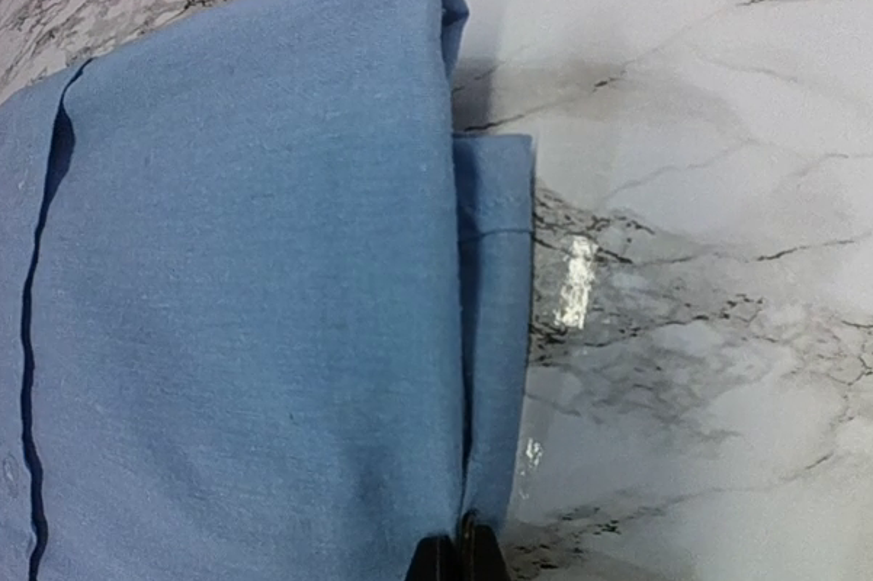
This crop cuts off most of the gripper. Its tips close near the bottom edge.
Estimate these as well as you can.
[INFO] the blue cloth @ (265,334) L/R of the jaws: Left.
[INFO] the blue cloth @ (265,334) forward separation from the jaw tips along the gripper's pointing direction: 35 mm.
